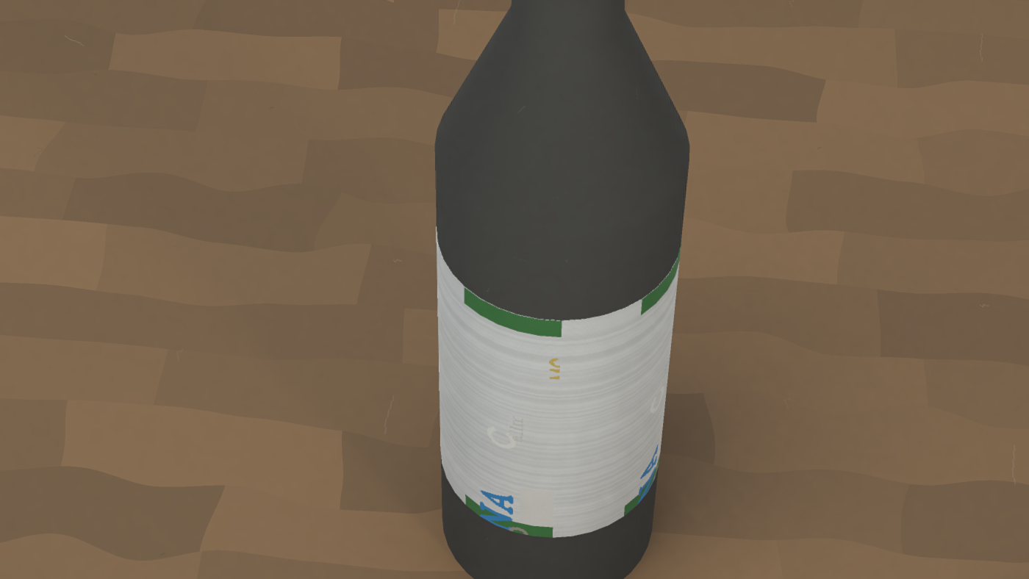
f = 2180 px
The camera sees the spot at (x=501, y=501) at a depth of 724 millimeters.
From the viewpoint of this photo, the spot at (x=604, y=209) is 623 millimeters away.
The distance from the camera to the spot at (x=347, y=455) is 805 millimeters.
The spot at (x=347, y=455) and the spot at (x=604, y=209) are 219 millimeters apart.
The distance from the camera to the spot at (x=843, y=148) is 918 millimeters.
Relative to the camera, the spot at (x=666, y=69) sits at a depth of 950 millimeters.
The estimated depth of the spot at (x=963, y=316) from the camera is 855 millimeters.
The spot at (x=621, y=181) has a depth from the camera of 621 millimeters.
